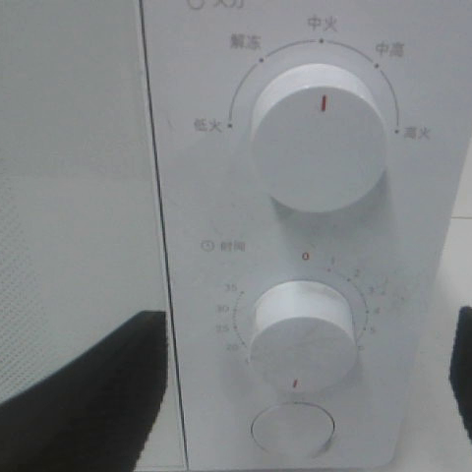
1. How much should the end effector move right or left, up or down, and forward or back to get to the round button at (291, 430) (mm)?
Left 7 mm, then down 90 mm, then forward 66 mm
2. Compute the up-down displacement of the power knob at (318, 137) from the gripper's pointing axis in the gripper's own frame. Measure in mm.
Up 46 mm
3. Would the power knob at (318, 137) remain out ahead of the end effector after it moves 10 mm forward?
Yes
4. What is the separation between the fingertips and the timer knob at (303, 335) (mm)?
43 mm
